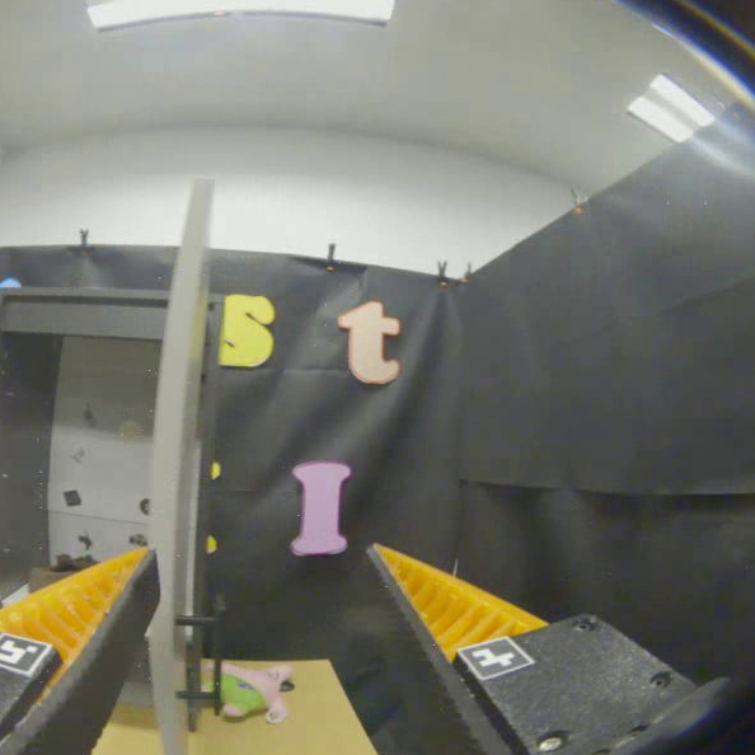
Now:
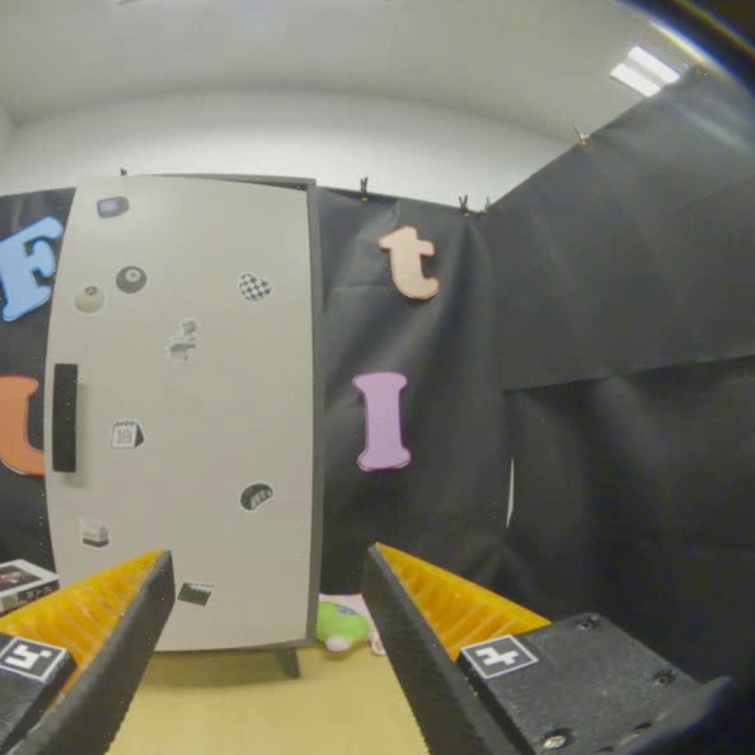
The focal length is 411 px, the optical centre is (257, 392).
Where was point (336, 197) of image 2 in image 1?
[299, 266]
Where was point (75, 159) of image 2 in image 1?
[51, 206]
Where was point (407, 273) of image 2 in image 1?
[365, 356]
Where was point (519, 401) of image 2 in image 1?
[472, 492]
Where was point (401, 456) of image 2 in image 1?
[336, 544]
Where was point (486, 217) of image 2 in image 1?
[464, 288]
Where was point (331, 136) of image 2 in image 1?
[317, 183]
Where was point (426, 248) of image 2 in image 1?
[390, 326]
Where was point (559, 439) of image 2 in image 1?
[504, 539]
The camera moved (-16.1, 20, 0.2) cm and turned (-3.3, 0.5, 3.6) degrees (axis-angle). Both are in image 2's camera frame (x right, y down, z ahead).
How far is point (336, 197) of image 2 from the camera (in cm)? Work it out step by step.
In image 1: (299, 266)
Lens distortion: too large to triangulate
Depth ≈ 113.8 cm
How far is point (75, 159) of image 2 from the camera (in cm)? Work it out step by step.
In image 1: (51, 206)
Lens distortion: too large to triangulate
Depth ≈ 158.0 cm
